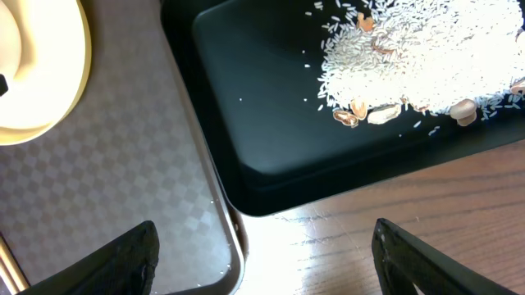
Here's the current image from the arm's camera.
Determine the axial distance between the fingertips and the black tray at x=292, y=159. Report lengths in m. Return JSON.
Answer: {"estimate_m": 0.142}
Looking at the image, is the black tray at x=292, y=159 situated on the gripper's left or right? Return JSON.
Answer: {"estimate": "right"}
